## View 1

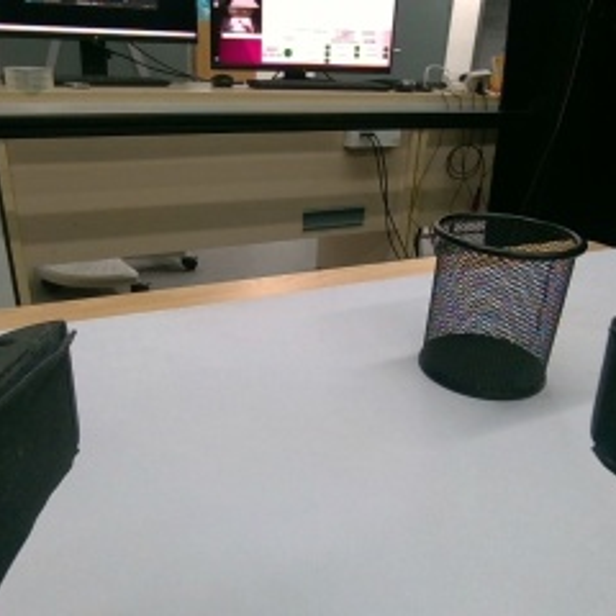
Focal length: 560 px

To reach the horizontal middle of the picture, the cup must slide left.
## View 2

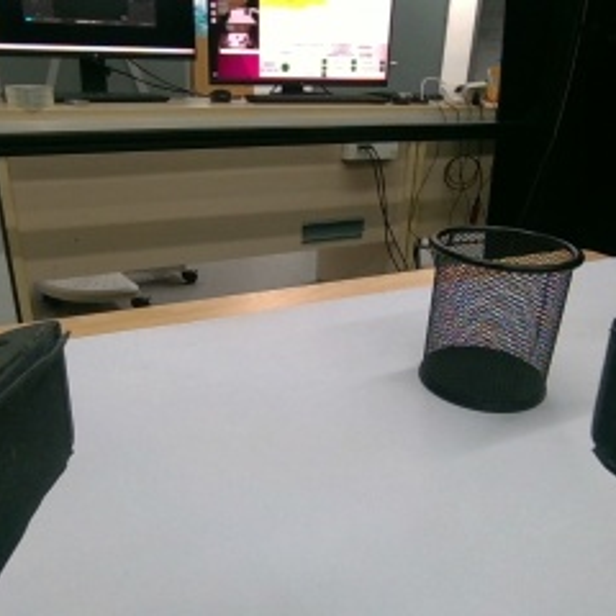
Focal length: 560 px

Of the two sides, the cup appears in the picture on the right.
